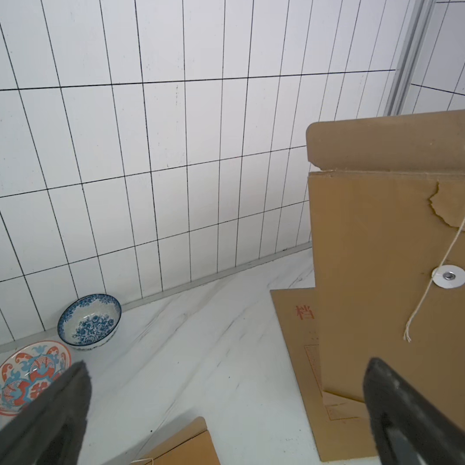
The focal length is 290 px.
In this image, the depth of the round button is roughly 24.4 cm.
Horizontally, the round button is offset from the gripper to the right.
